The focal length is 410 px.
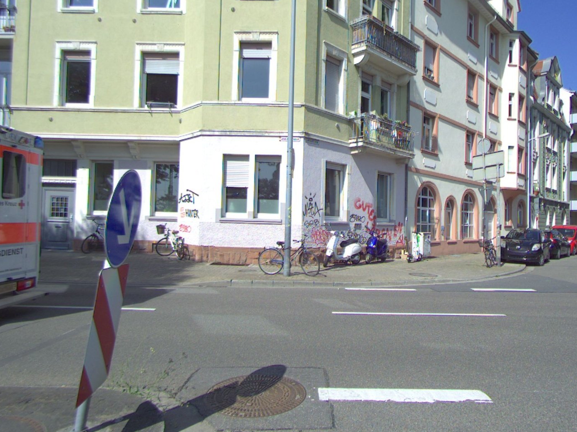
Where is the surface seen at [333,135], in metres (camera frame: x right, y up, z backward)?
(1.60, 2.74, -14.40)

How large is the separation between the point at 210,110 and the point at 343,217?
19.1ft

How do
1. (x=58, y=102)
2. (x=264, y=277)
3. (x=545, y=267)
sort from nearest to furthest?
1. (x=264, y=277)
2. (x=545, y=267)
3. (x=58, y=102)

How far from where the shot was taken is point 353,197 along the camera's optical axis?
50.0 ft

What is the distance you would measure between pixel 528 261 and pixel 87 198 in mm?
18617

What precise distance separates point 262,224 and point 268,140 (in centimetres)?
267

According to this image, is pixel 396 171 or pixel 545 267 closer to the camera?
pixel 545 267

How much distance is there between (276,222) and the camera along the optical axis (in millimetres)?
13404

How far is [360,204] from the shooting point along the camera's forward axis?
15.6 meters

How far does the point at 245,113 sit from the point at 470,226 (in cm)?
1595

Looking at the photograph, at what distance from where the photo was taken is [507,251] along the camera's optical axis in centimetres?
1680

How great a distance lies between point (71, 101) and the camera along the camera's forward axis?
1818cm

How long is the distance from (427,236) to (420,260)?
459cm

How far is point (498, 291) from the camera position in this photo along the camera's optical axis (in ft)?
29.5

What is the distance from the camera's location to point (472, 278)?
37.3 feet

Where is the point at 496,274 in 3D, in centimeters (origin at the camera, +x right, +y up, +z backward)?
(658, -177, -1250)

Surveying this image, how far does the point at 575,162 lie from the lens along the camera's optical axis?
4122 centimetres

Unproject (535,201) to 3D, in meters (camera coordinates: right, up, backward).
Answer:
(19.88, 1.10, -31.62)

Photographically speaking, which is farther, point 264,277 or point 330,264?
point 330,264

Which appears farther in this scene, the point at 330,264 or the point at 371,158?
the point at 371,158

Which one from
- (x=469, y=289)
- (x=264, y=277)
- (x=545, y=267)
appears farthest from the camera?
(x=545, y=267)

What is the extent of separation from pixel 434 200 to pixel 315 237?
8.83 meters

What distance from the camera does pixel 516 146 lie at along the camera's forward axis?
26.3 meters
